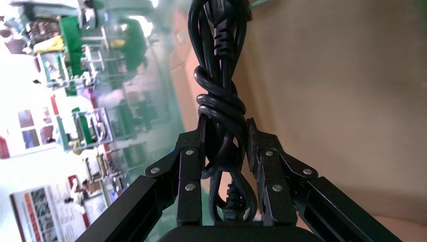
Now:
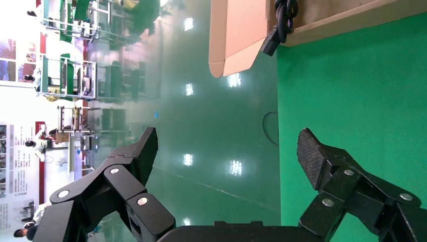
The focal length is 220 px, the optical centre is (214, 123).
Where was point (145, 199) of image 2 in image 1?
on the gripper
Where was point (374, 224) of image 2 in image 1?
on the gripper
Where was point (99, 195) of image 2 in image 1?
on the gripper
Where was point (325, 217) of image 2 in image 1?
on the gripper
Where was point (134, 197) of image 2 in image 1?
on the gripper
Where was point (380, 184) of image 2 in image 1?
on the gripper
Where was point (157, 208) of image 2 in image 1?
on the gripper
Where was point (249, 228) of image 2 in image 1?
on the gripper
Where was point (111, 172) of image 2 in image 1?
on the gripper
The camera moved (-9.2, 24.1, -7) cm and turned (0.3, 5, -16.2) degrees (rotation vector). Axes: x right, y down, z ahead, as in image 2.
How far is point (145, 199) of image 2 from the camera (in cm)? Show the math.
In image 1: it moves with the camera, so can't triangulate
Depth by eye ≈ 8.7 cm
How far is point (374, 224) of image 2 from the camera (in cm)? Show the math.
In image 1: it moves with the camera, so can't triangulate
Depth by eye ≈ 9.8 cm
